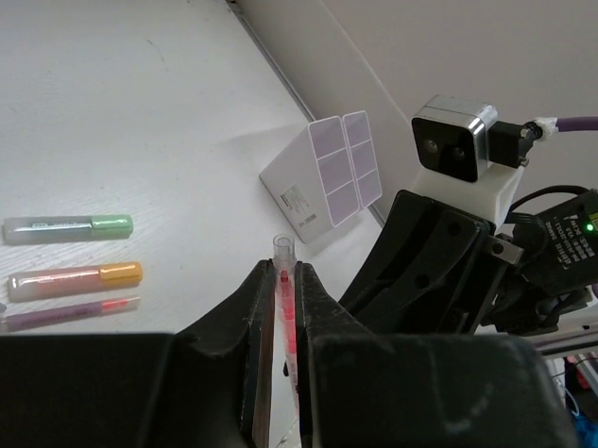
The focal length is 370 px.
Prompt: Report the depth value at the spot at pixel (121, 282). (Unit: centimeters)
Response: 38.8

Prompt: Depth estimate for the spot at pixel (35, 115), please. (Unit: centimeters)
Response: 41.8

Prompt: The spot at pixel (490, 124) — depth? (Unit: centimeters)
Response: 19.4

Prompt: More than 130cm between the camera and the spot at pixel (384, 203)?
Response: No.

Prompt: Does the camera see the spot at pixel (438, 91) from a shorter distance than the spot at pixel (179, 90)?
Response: No.

